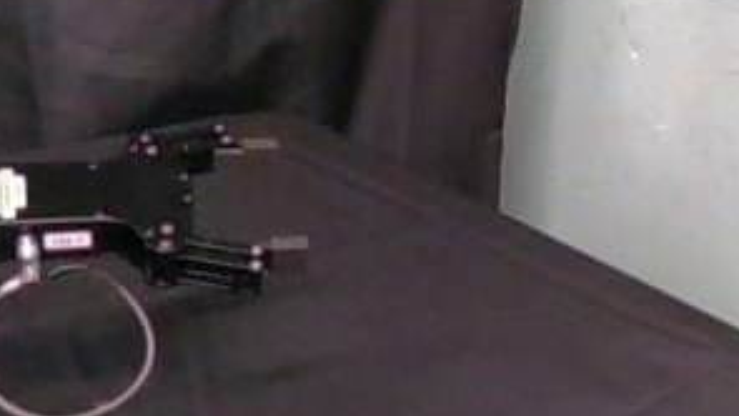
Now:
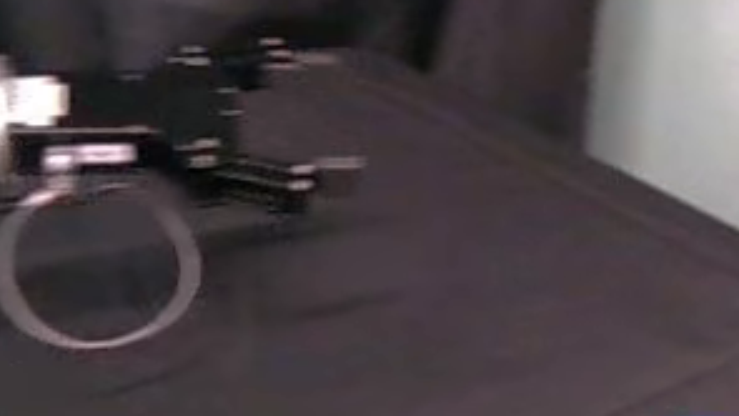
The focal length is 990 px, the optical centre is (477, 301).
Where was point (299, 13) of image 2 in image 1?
[223, 80]
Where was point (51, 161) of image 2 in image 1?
[22, 251]
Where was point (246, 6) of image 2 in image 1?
[171, 75]
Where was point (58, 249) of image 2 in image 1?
[6, 324]
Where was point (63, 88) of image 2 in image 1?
[22, 180]
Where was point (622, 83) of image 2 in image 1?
[531, 141]
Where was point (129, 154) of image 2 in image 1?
[90, 240]
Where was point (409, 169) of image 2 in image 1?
[339, 234]
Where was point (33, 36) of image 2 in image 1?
out of view
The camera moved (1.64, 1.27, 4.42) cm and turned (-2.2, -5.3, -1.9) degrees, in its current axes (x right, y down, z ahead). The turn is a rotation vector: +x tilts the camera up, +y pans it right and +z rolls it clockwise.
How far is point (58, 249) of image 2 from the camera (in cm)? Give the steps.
Same point in image 1: (6, 324)
Lens distortion: small
Corrected for the turn = (6, 324) rotated by (2.2, 5.3, 1.9) degrees = (114, 272)
Shift in x = 114 - 58 = 56 px
Pixels from centre = 114 - 477 = -363 px
Depth = (focal length * move right - pixels from centre * move ahead) / shift = (990 * 1.64 - (-363) * 4.42) / 56 = (1623.6 - (-1604.46)) / 56 = 3228.06 / 56 = 57.6 cm
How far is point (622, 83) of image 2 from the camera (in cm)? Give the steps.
Same point in image 1: (531, 141)
Lens distortion: small
Corrected for the turn = (531, 141) rotated by (2.2, 5.3, 1.9) degrees = (630, 103)
Shift in y = 103 - 83 = 20 px
Pixels from centre = 103 - 301 = -198 px
Depth = (focal length * move down - pixels from centre * move ahead) / shift = (990 * 1.27 - (-198) * 4.42) / 20 = (1257.3 - (-875.16)) / 20 = 2132.46 / 20 = 106.6 cm
